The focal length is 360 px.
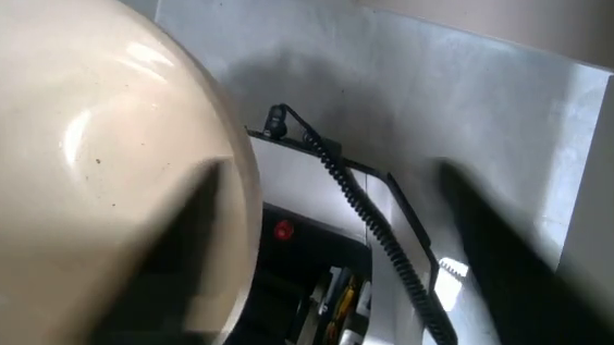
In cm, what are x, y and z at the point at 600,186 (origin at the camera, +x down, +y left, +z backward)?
(1.9, -39.6, -48.1)

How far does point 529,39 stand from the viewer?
1.717 ft

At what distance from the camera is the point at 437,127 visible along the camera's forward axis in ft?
2.231

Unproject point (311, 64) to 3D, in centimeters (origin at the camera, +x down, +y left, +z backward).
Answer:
(-21.5, -0.9, -71.4)

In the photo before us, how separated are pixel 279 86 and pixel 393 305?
0.467 meters

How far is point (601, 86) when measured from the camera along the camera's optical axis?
0.617m

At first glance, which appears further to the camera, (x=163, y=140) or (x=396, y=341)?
(x=396, y=341)

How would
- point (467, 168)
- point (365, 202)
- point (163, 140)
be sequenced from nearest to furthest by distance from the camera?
point (163, 140)
point (365, 202)
point (467, 168)

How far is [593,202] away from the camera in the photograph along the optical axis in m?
0.487

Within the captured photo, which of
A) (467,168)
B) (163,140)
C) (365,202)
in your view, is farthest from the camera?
(467,168)

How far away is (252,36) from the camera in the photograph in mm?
728

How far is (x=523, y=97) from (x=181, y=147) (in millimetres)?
674

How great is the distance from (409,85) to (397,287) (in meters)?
0.381

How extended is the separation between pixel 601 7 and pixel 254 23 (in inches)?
22.33

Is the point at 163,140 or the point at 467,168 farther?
the point at 467,168

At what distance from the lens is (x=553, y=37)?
20.29 inches

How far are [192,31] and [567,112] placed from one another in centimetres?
73.8

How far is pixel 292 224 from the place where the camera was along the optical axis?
0.515 meters

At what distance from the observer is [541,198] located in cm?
65.3

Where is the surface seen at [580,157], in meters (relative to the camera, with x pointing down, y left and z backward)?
(-0.027, -0.486, -0.633)

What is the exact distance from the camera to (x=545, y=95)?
2.083 feet

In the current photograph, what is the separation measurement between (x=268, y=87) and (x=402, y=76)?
267 mm
